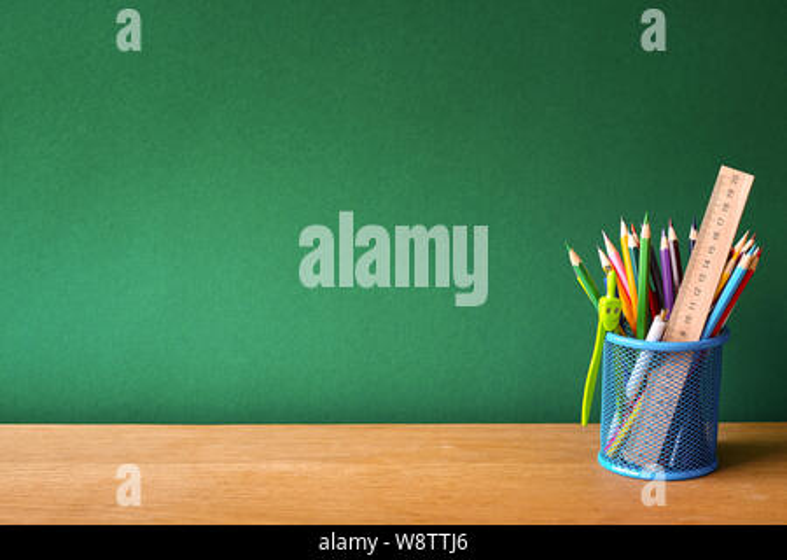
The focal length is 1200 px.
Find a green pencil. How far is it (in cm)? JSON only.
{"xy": [642, 280], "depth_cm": 78.6}
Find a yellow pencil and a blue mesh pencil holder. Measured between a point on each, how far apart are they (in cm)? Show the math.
Yellow pencil: pixel (628, 266), depth: about 80.7 cm
Blue mesh pencil holder: pixel (660, 406), depth: about 77.8 cm
Difference across the image: about 9.2 cm
Depth difference = 80.7 - 77.8 = 2.9 cm
Distance = sqrt(difference across the image^2 + depth difference^2) = sqrt(9.2^2 + 2.9^2) = 9.6 cm
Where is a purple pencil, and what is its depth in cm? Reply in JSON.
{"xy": [667, 273], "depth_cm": 79.4}
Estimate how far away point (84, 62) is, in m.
0.897
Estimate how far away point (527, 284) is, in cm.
91.1
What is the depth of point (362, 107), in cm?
90.0
